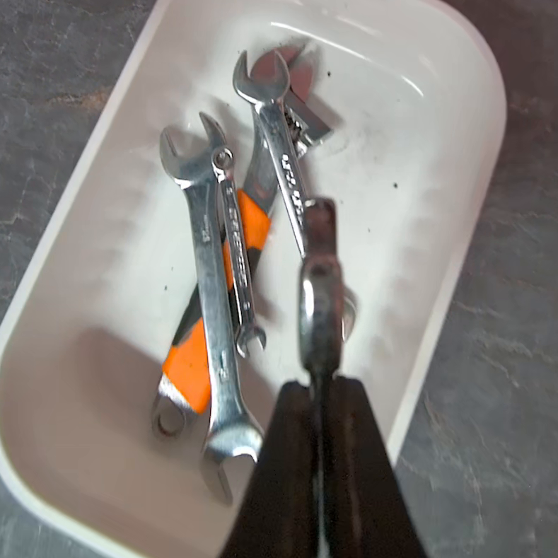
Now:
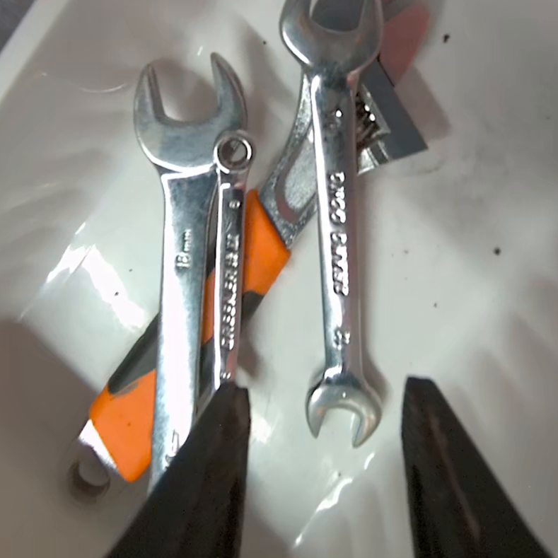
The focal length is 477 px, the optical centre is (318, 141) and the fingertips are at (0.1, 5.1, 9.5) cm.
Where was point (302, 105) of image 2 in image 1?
[256, 130]
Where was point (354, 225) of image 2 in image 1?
[303, 188]
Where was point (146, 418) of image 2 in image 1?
[201, 355]
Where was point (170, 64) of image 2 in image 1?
[175, 129]
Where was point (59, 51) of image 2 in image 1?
[115, 137]
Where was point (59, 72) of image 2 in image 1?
[115, 149]
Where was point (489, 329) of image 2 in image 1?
[404, 232]
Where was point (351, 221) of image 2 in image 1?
[301, 185]
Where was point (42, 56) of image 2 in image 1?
[106, 142]
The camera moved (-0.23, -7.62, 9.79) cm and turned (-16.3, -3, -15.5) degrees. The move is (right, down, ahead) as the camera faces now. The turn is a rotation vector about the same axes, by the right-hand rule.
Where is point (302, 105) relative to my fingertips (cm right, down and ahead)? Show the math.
Match in image 1: (256, 130)
Lens distortion: small
Corrected for the turn = (256, 130) rotated by (16.3, 3, 15.5) degrees = (303, -22)
Shift in y = -22 - 105 = -127 px
Pixels from centre = -22 - 141 = -163 px
Depth = (focal length · move down - pixels from centre · move ahead) / shift = (477 · (-7.62) - (-163) · 9.79) / (-127) = (-3634.74 - (-1595.77)) / (-127) = -2038.97 / (-127) = 16.1 cm
Right of the camera = (x - centre x) · depth / focal length = (302 - 318) · 16.1 / 477 = -0.5 cm
Down from the camera = (y - centre y) · depth / focal length = (105 - 141) · 16.1 / 477 = -1.2 cm
Offset = (right, down, depth) - fingertips = (-0.5, -1.2, 16.1) - (0.1, 5.1, 9.5) = (-0.6, -6.3, 6.6) cm
Between the fingers? no
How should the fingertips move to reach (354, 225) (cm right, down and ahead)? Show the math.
Match in image 1: (303, 188)
Lens distortion: small
Corrected for the turn = (303, 188) rotated by (16.3, 3, 15.5) degrees = (334, 50)
Shift in y = 50 - 225 = -175 px
Pixels from centre = 50 - 141 = -91 px
Depth = (focal length · move down - pixels from centre · move ahead) / shift = (477 · (-7.62) - (-91) · 9.79) / (-175) = (-3634.74 - (-890.89)) / (-175) = -2743.85 / (-175) = 15.7 cm
Right of the camera ≈ 1.2 cm
Down from the camera ≈ 2.6 cm
Offset = (right, down, depth) - fingertips = (1.2, 2.6, 15.7) - (0.1, 5.1, 9.5) = (1.1, -2.5, 6.2) cm
Between the fingers? no
